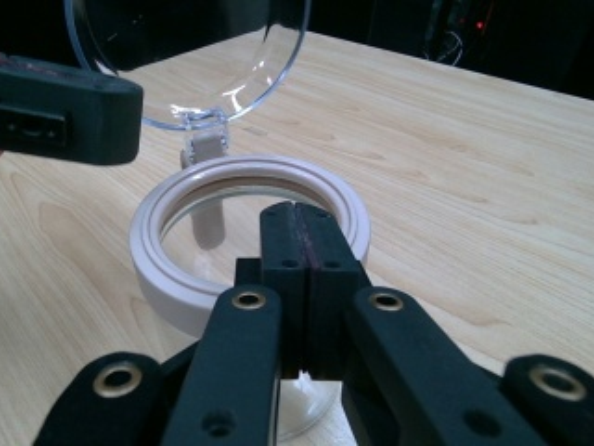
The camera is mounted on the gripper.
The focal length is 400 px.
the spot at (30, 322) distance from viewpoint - 204mm.
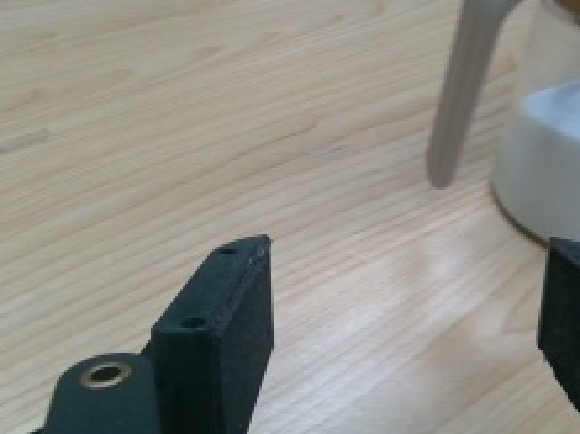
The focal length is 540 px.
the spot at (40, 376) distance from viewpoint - 152mm.
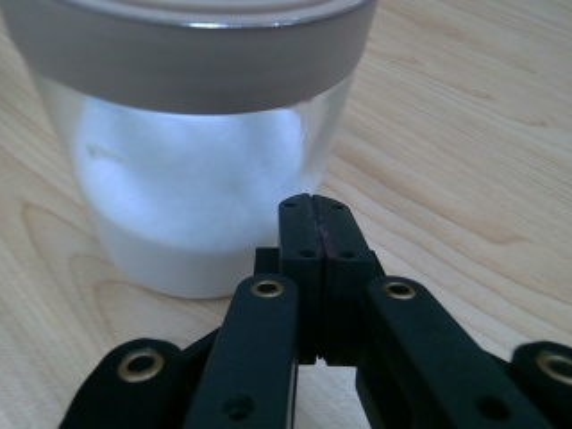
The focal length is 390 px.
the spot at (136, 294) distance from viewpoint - 125mm.
